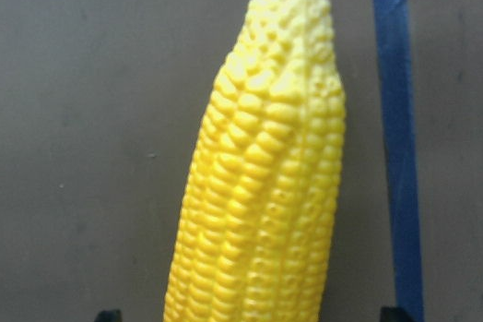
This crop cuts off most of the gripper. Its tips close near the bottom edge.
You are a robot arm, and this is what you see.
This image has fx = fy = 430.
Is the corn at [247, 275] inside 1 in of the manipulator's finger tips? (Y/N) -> N
